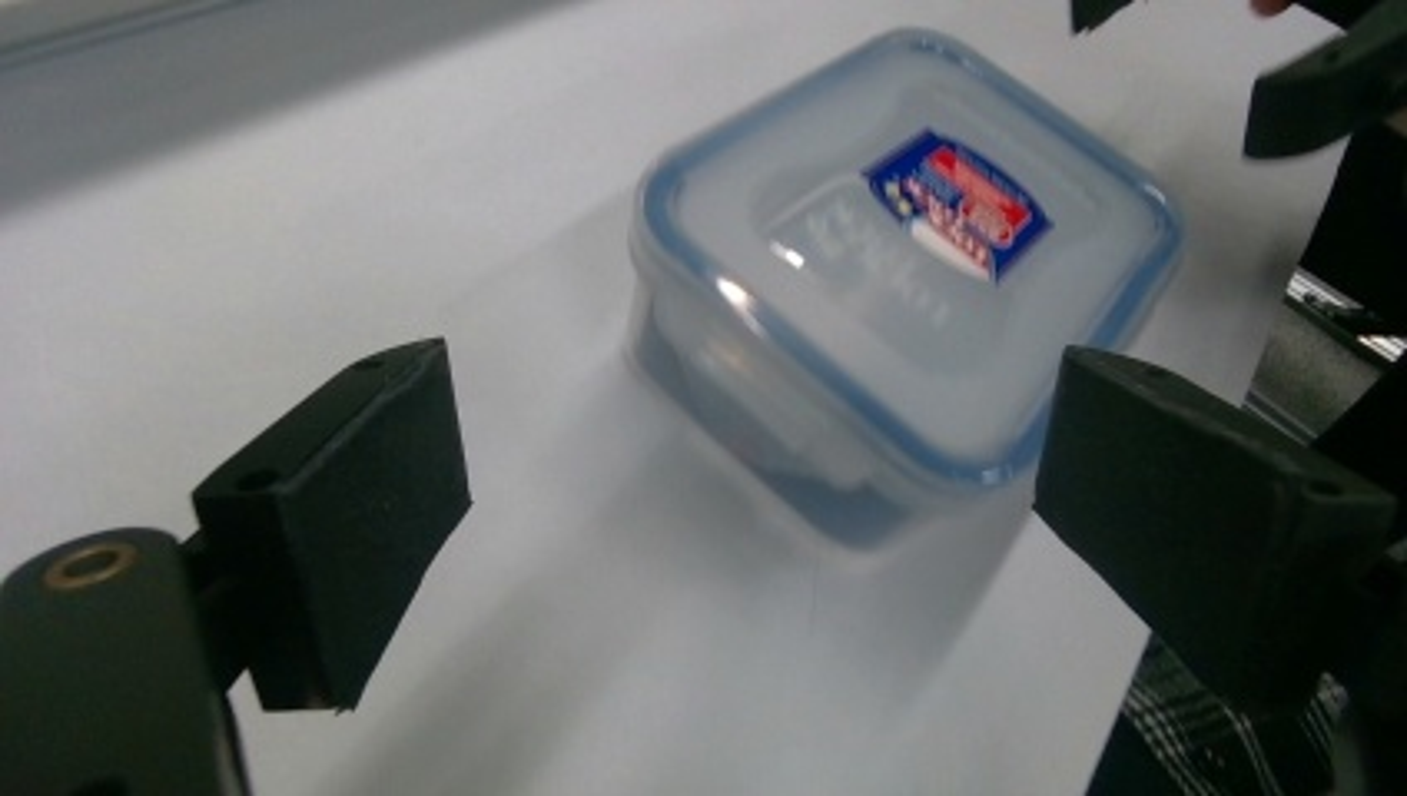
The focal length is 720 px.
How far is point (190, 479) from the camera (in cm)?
13.7
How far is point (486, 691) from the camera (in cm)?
13.1
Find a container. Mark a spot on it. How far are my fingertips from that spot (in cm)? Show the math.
Where the fingertips would meet: pixel (768, 411), depth ≈ 11.2 cm
Container: pixel (904, 266), depth ≈ 14.1 cm
Ahead = object depth − fingertip depth = 14.1 − 11.2 = 2.9 cm
Right of the fingertips ≈ 2.9 cm
Down from the fingertips ≈ -2.8 cm
Total distance = √(ahead² + right² + down²) = √(2.9² + 2.9² + (-2.8)²) = 5.0 cm
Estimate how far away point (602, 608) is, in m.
0.14
